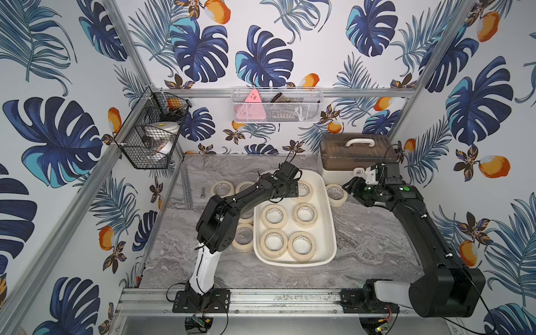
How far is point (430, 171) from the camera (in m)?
0.875
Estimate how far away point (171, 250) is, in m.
0.882
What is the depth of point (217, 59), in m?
0.854
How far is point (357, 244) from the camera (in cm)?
90.0
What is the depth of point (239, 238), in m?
0.917
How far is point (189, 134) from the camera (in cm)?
116.7
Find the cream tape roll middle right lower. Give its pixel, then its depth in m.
(305, 215), 0.975 m
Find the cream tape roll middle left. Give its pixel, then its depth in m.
(274, 216), 0.973 m
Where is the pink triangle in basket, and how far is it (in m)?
(253, 109), 0.899 m
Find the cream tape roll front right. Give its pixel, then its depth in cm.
(297, 257), 83.3 cm
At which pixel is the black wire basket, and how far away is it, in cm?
(149, 134), 81.9 cm
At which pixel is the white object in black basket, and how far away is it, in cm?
(158, 141), 84.8 cm
